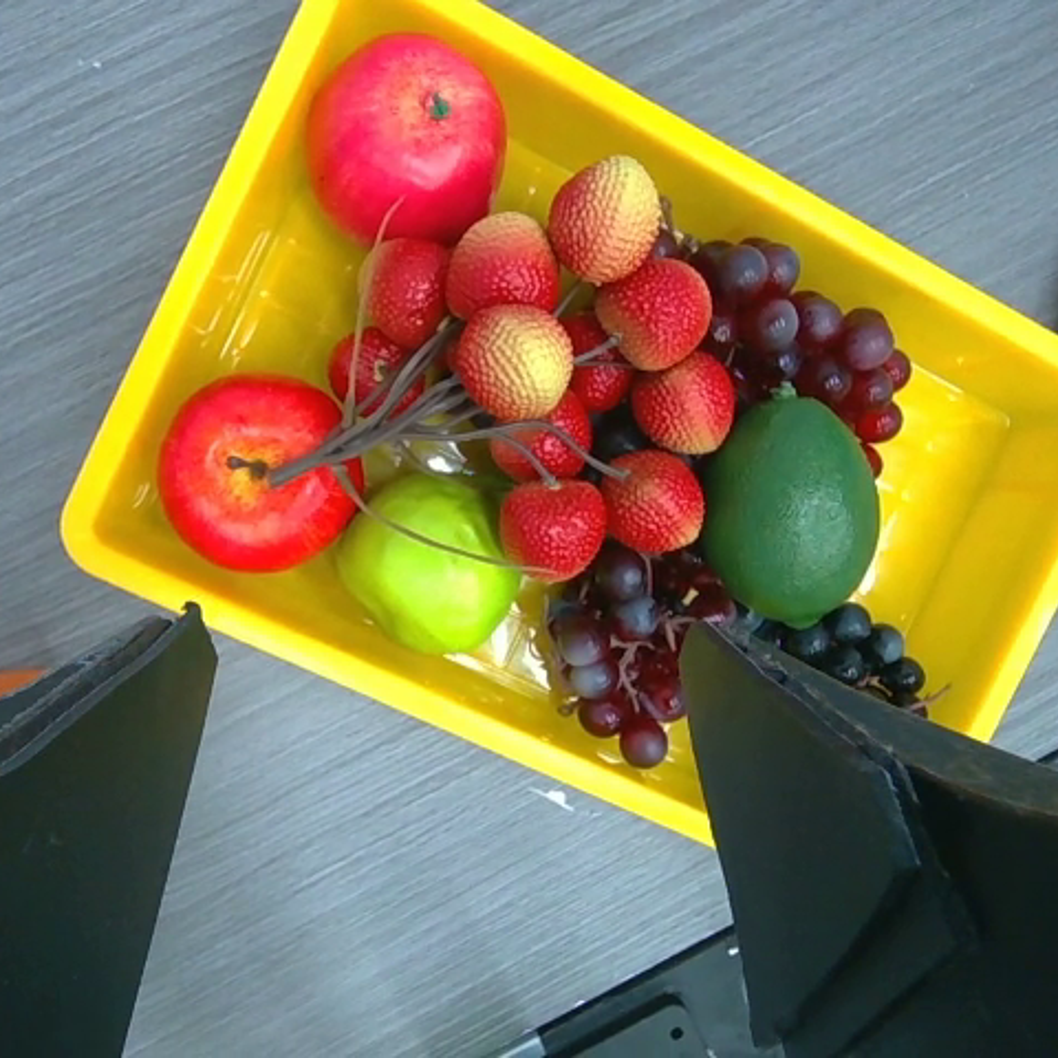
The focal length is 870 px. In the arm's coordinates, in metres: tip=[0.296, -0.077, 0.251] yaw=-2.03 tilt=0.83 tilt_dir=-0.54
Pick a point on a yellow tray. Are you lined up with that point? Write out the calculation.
Yellow tray: at (1012, 452)
Spot straight below the gripper: (407, 562)
Gap right in the image ≈ 0.279 m
Gap up in the image ≈ 0.044 m
Image right, in the arm's axes = (cos(yaw), sin(yaw)) = (cos(-2.03), sin(-2.03)) = (-0.443, -0.896)
Image up, in the arm's axes = (-sin(yaw), cos(yaw)) = (0.896, -0.443)
Move = gap right × image right + gap up × image up = 0.279 × (-0.443, -0.896) + 0.044 × (0.896, -0.443) = (-0.084, -0.269) m
Target = tip + move = (0.296, -0.077) + (-0.084, -0.269) = (0.212, -0.346) m
Length of the move = √((-0.084)² + (-0.269)²) = 0.282 m
Lined up (within 0.02 m)? 0.282 ≥ 0.02, so no
